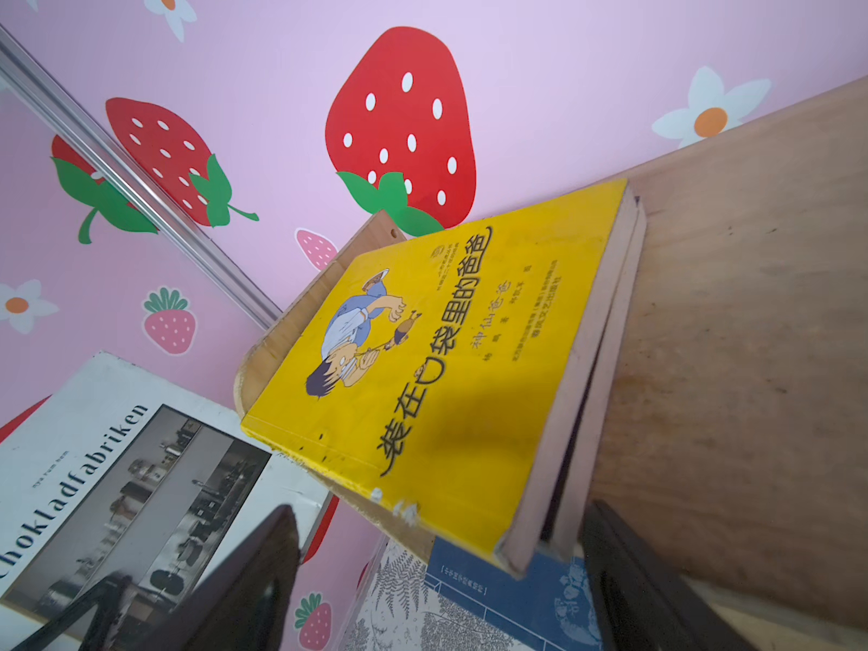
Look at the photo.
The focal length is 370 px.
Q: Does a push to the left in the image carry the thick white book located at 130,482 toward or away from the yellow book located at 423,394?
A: away from
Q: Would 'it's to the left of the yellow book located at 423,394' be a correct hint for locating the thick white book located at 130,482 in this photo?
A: yes
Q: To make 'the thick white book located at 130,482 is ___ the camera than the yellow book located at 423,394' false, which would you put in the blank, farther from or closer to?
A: closer to
